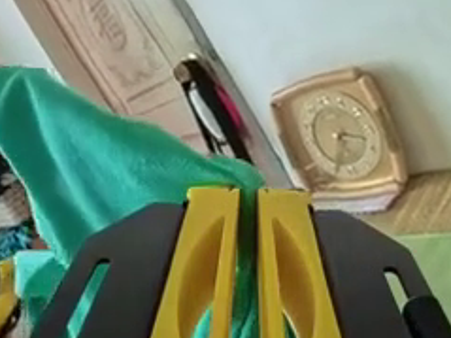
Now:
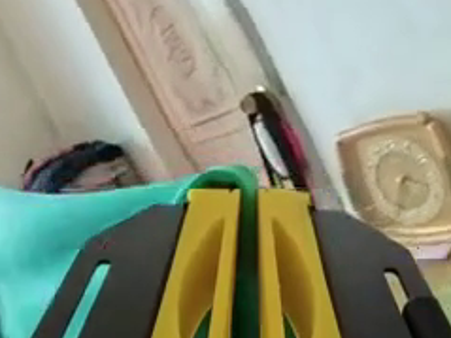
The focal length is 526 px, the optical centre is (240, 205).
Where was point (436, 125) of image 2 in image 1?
[368, 78]
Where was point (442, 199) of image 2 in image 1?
[379, 151]
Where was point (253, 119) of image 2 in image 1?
[187, 87]
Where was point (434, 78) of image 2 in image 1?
[363, 32]
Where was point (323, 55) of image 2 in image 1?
[252, 18]
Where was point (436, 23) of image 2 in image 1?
out of view
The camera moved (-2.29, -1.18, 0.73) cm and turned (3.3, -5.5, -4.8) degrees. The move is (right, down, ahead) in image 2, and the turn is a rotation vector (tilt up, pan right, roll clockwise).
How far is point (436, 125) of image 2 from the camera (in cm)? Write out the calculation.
Same point in image 1: (368, 78)
Lens distortion: too large to triangulate
Depth ≈ 120.8 cm
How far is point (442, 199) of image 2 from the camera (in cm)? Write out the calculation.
Same point in image 1: (379, 151)
Lens distortion: too large to triangulate
Depth ≈ 128.1 cm
